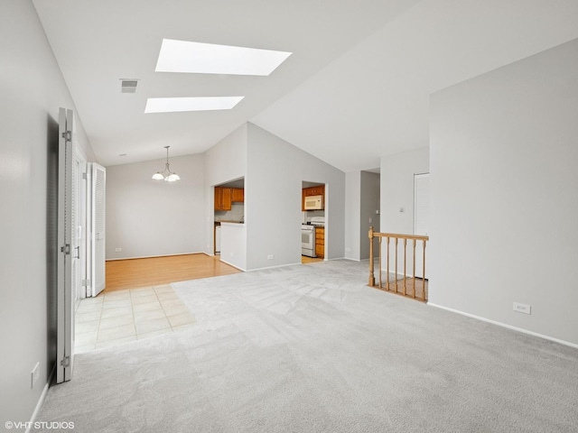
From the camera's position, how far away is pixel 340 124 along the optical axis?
17.7ft

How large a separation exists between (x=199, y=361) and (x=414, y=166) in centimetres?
509

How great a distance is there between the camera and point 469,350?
257 cm

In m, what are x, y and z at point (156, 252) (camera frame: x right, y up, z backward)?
(-3.92, -1.06, -8.27)

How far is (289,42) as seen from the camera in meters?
2.86

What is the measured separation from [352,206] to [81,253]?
5916 mm

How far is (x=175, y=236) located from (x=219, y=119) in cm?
461

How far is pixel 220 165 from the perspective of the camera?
7457 millimetres

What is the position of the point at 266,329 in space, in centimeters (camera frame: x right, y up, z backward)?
(-24, -122, -300)

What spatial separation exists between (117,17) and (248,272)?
4.67 meters

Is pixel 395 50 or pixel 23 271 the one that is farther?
pixel 395 50

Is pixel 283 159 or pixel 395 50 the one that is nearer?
pixel 395 50

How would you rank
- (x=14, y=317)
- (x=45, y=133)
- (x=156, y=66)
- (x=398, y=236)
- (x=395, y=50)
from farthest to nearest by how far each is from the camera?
(x=398, y=236) → (x=395, y=50) → (x=156, y=66) → (x=45, y=133) → (x=14, y=317)

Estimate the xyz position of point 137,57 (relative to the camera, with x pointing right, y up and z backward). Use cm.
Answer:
(-135, 142, -249)

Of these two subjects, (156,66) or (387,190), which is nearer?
(156,66)

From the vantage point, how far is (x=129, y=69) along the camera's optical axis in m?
2.70

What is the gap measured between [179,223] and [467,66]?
7.91 meters

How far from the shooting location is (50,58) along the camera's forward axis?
85.3 inches

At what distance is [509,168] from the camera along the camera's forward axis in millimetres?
3072

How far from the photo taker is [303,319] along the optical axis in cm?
328

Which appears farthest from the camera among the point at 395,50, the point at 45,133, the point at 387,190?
the point at 387,190

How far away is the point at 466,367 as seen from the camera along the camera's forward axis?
2271 millimetres

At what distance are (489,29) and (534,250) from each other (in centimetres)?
226
